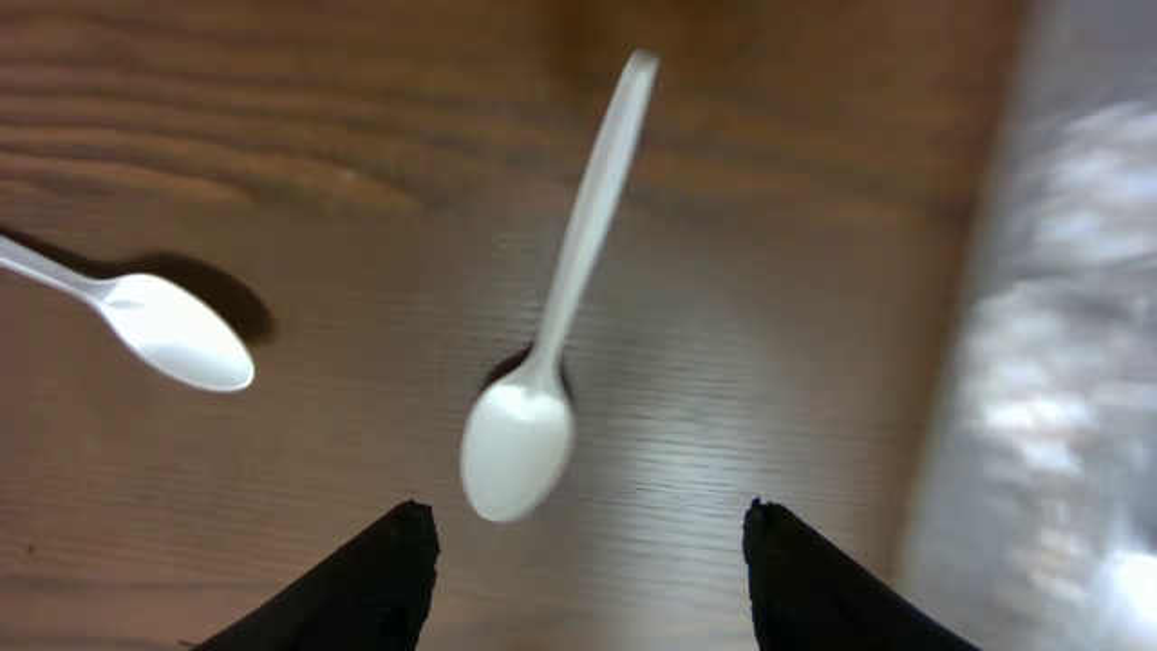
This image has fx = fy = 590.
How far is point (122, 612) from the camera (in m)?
0.291
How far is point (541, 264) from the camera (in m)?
0.197
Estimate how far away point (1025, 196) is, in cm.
17.2
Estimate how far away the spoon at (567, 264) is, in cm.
20.5
